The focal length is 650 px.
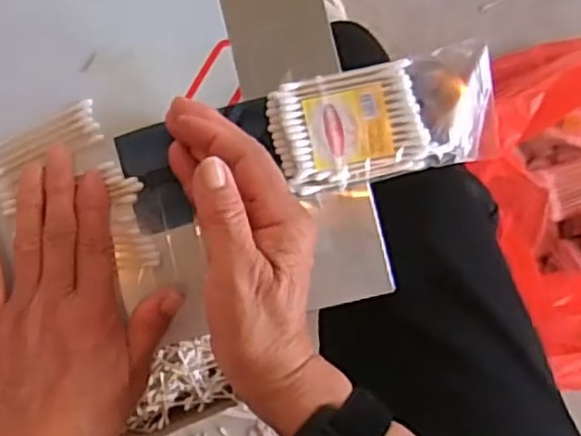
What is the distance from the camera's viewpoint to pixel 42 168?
0.343 metres

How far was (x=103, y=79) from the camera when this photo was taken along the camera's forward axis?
14.25 inches

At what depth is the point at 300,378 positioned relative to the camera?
1.023ft

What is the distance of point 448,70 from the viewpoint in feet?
1.269

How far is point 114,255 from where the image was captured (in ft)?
1.155

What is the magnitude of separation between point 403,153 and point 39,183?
20.2 cm

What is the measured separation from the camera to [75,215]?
344mm

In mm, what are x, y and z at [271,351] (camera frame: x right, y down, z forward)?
(-11, 62, 305)

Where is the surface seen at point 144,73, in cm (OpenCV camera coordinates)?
(-8.6, -8.3, 36.7)

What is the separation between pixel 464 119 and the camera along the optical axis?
39.0 centimetres

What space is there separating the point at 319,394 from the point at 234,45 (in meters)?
0.197

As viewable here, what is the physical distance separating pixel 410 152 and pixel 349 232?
0.055m

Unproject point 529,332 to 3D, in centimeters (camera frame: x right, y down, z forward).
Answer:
(13.1, 6.7, 41.8)

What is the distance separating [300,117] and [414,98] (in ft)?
0.210

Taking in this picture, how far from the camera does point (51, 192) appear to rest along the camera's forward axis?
34.1 cm

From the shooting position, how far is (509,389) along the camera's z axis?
395 millimetres

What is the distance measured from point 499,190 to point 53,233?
1.605ft

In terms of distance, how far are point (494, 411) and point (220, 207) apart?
19.9 centimetres
